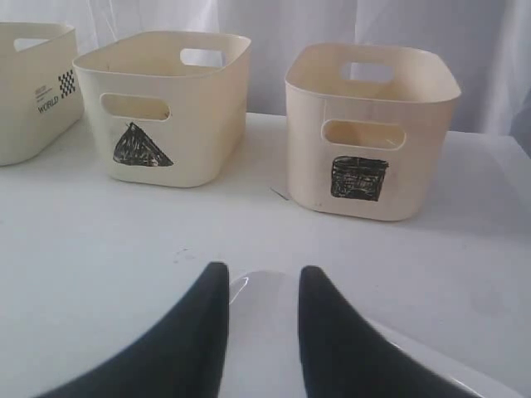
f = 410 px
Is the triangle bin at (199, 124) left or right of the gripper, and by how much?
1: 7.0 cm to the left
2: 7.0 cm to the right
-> 1: 7.0 cm to the left
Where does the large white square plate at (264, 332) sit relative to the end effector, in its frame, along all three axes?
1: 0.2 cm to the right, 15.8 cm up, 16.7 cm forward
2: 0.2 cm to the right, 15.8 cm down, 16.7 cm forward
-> 2: 0.2 cm to the right, 15.8 cm down, 16.7 cm forward
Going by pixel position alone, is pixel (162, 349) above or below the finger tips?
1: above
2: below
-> 2: below
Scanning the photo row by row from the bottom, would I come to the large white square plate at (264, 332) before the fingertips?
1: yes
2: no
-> 1: yes
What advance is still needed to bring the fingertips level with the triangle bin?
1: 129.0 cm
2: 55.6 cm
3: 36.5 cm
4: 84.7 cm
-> 3: 36.5 cm
